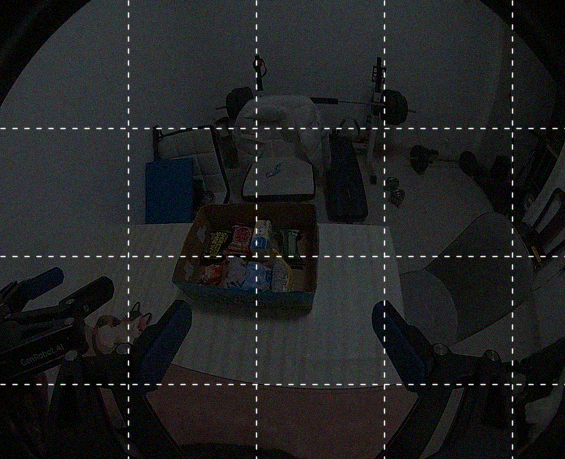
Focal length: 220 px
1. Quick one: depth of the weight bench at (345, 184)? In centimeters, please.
Looks like 156 centimetres.
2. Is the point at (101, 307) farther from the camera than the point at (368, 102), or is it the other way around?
Farther: the point at (368, 102)
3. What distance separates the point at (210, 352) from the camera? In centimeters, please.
The point at (210, 352) sits about 46 centimetres away.
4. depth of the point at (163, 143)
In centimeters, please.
That's 104 centimetres.
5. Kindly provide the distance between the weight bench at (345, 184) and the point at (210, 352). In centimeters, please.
About 146 centimetres.
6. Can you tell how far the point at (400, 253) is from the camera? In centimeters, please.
About 134 centimetres.
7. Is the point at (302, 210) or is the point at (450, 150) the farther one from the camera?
The point at (450, 150) sits farther back.
